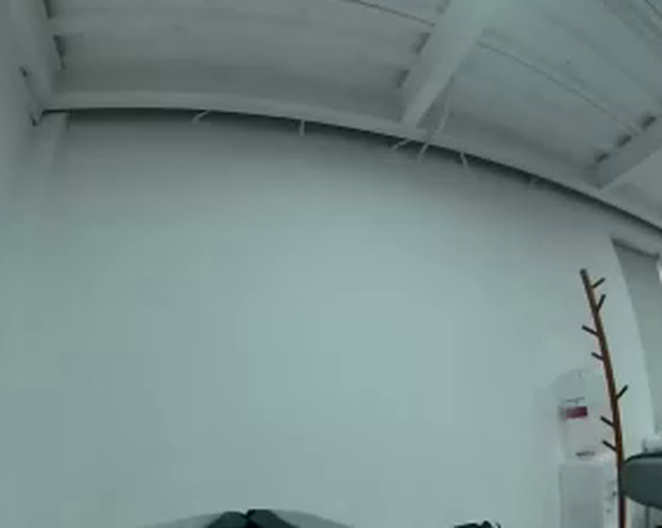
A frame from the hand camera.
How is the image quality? Dim and slightly blurry
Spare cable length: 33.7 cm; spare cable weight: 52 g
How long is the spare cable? The spare cable is 33.7 cm long.
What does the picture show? It shows a large, mostly bare pale wall under a beamed ceiling, with a brown stand with short pegs at the right.
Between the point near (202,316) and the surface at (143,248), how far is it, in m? Somewhere around 0.40 m.
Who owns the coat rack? I can't tell from the photo who owns it.
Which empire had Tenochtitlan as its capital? The Aztec Empire
